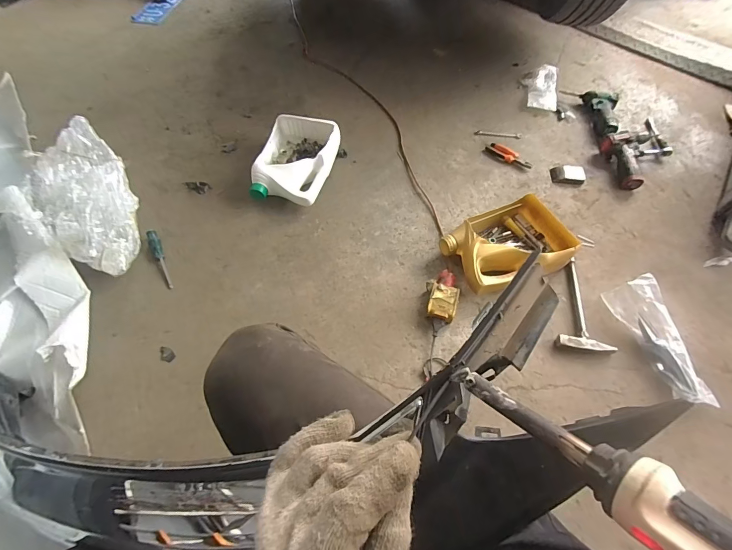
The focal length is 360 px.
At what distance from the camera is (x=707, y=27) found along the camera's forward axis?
161.7 centimetres

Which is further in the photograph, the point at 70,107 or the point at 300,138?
the point at 70,107

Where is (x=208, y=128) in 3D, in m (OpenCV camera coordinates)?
(-0.547, -0.511, 1.241)

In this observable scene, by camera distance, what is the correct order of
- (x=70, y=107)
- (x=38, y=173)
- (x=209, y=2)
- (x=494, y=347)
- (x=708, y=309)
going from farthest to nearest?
1. (x=209, y=2)
2. (x=70, y=107)
3. (x=38, y=173)
4. (x=708, y=309)
5. (x=494, y=347)

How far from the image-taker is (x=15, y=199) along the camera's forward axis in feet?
3.209

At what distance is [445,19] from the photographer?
5.161 ft

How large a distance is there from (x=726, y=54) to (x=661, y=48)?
0.730 ft

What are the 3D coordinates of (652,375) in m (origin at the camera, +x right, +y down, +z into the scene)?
(0.639, 0.224, 0.795)

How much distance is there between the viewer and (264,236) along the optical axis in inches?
39.44

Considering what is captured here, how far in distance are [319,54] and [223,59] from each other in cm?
39.8

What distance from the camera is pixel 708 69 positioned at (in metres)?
1.400

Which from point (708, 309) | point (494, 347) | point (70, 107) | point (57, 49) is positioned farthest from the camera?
point (57, 49)

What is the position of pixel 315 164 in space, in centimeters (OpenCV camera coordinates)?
(-14.7, -32.0, 103.8)

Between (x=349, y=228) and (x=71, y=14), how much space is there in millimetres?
1838

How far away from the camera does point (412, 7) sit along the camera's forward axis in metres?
1.641

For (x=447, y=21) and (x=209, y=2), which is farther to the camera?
(x=209, y=2)

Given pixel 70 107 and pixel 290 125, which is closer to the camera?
pixel 290 125

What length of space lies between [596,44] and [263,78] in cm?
141.6

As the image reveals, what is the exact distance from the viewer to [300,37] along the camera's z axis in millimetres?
1571

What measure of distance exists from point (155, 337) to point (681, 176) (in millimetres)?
1587

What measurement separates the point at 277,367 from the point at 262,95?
1.277 m

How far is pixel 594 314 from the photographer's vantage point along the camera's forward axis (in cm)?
87.6

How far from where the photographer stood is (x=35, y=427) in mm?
747
